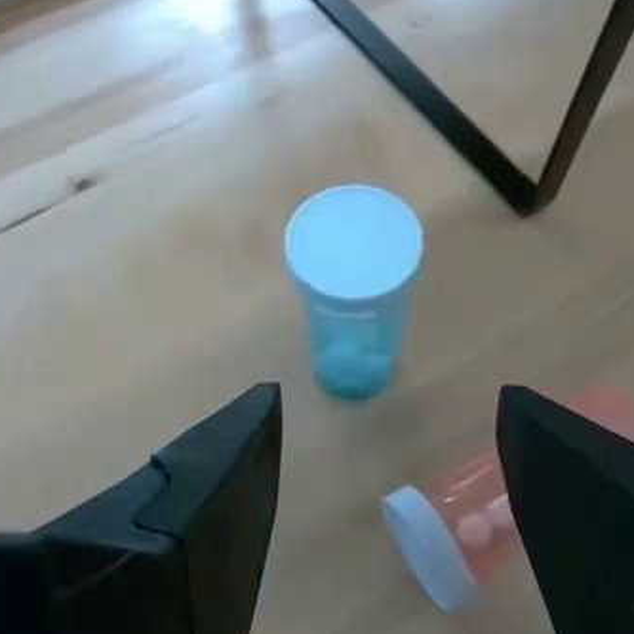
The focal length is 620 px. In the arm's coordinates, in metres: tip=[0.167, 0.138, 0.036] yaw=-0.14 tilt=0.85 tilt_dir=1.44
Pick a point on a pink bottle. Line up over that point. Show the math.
Pink bottle: at (495, 520)
Going straight down, the gripper lands at: (389, 484)
Offset right in the picture ~ 0.026 m
Offset up in the picture ~ -0.010 m
Picture right, in the arm's axes = (cos(yaw), sin(yaw)) = (cos(-0.14), sin(-0.14)) = (0.990, -0.140)
Picture up, in the arm's axes = (-sin(yaw), cos(yaw)) = (0.140, 0.990)
Move = offset right * picture right + offset up * picture up = 0.026 * (0.990, -0.140) + (-0.010) * (0.140, 0.990) = (0.024, -0.014) m
Goal = tip + move = (0.167, 0.138) + (0.024, -0.014) = (0.191, 0.124) m
Distance to move = sqrt(0.024**2 + (-0.014)**2) = 0.028 m
Lined up before moving (within 0.02 m)? 0.028 >= 0.02, so no
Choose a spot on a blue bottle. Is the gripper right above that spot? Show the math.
Blue bottle: at (355, 313)
Going straight down, the gripper lands at: (389, 484)
Offset right in the picture ~ -0.009 m
Offset up in the picture ~ 0.020 m
Picture right, in the arm's axes = (cos(yaw), sin(yaw)) = (cos(-0.14), sin(-0.14)) = (0.990, -0.140)
Picture up, in the arm's axes = (-sin(yaw), cos(yaw)) = (0.140, 0.990)
Move = offset right * picture right + offset up * picture up = -0.009 * (0.990, -0.140) + 0.020 * (0.140, 0.990) = (-0.006, 0.021) m
Goal = tip + move = (0.167, 0.138) + (-0.006, 0.021) = (0.161, 0.159) m
Distance to move = sqrt((-0.006)**2 + 0.021**2) = 0.022 m
Lined up (within 0.02 m)? 0.022 >= 0.02, so no
